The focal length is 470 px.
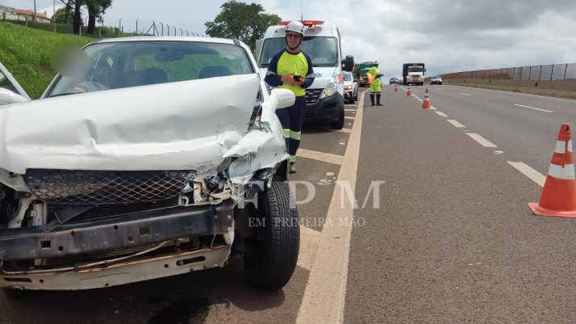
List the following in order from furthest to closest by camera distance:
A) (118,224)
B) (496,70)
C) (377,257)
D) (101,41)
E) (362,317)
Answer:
(496,70)
(101,41)
(377,257)
(362,317)
(118,224)

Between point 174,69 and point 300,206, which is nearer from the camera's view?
point 174,69

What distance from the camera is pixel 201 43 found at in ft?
13.9

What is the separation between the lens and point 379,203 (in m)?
4.87

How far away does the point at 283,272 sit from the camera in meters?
2.80

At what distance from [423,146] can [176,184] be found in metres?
6.56

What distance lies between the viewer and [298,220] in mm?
2855

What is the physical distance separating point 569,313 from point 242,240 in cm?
193

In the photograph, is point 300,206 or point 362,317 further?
point 300,206

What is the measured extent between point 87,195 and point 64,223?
6.6 inches

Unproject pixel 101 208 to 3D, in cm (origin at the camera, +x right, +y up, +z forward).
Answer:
(-95, -24, 238)

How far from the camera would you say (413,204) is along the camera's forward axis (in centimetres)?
481

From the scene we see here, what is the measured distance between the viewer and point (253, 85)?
2.83 metres

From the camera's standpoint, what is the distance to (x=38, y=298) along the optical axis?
3.00m

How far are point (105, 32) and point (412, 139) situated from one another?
4845 cm

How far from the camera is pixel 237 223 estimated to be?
281 centimetres

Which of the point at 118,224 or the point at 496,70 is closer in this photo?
the point at 118,224

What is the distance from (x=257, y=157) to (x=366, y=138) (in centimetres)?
688

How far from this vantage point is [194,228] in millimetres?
2284

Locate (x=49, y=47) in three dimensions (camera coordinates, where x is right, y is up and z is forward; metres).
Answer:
(-7.76, 3.72, 15.15)

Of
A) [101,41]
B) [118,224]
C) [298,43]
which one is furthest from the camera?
[298,43]

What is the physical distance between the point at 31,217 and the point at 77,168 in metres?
0.36

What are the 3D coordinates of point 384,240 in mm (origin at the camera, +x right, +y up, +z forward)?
(788, -644, 3826)
